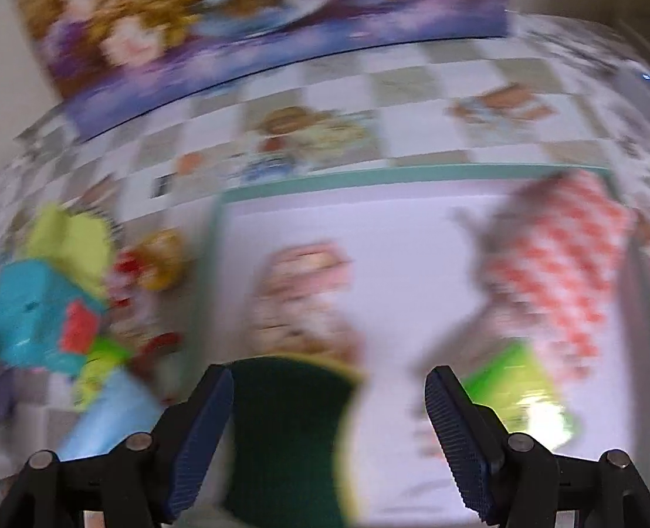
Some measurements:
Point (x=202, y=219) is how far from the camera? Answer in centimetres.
~29 cm
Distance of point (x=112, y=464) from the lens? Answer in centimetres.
~6 cm
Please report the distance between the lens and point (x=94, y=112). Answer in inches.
~15 in
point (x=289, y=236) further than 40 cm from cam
No
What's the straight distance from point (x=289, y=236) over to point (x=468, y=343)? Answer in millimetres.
~143 mm
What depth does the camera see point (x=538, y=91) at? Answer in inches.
~11 in
